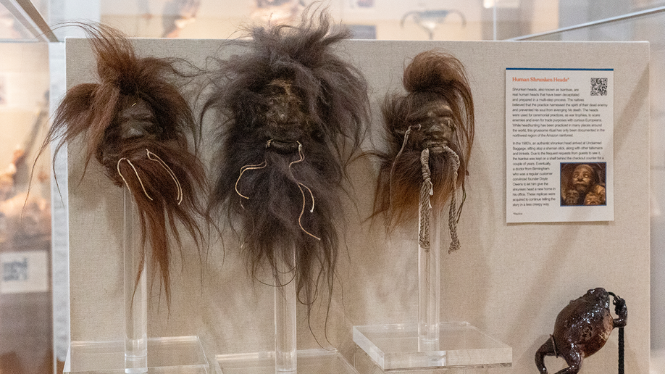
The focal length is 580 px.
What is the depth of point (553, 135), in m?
1.336
